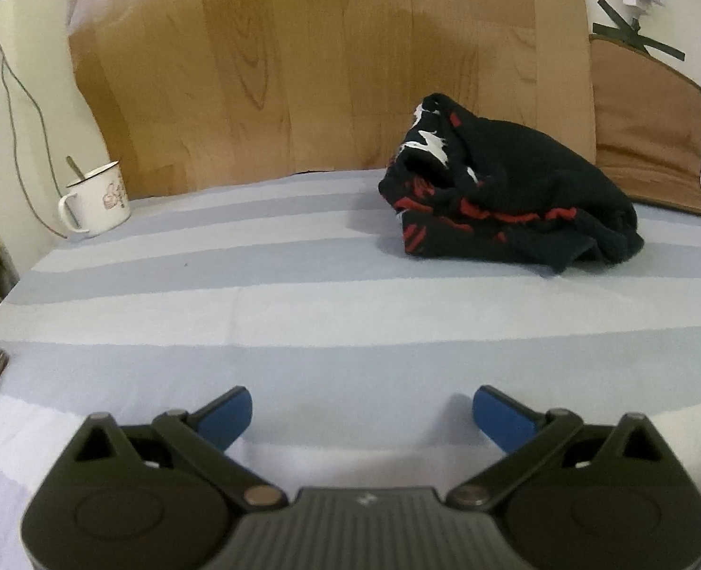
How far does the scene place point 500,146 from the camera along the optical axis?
0.244 m

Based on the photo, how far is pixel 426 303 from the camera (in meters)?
0.212

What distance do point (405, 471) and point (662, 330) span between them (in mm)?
195

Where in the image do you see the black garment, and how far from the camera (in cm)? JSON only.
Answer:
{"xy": [510, 206], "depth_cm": 22.6}

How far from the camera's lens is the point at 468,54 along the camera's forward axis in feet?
1.274

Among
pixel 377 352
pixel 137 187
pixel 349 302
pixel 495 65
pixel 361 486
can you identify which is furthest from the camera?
pixel 137 187

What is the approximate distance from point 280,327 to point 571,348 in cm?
17.2

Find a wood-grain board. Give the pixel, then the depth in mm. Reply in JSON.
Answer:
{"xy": [311, 78], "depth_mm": 418}

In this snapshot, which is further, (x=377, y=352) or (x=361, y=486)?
(x=377, y=352)

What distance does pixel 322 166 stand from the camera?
491mm

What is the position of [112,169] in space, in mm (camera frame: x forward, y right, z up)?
(390, -333, 167)

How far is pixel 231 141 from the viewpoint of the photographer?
1.539ft

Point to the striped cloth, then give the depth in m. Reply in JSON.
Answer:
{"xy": [311, 314], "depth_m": 0.215}

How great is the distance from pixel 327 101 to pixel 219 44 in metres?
0.178

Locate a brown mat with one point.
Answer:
(652, 125)

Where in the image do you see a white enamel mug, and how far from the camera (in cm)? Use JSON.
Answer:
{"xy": [98, 198], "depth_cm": 38.1}

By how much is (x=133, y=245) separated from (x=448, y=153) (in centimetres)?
34.2

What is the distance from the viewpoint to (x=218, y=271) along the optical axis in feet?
0.886

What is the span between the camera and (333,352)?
187mm

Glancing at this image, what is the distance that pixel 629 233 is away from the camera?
0.661 feet

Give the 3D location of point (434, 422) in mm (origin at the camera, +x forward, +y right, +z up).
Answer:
(145, 37, -61)

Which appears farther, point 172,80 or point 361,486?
point 172,80
